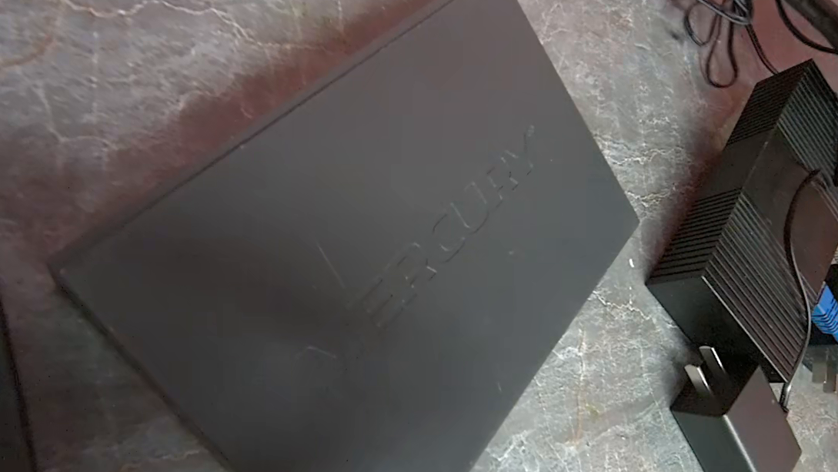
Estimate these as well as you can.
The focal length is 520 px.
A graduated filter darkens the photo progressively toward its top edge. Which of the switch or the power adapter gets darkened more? the switch
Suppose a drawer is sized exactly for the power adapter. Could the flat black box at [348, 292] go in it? no
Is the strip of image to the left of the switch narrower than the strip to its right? no
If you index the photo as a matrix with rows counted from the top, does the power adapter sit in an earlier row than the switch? no
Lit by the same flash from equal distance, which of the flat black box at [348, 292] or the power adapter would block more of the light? the flat black box
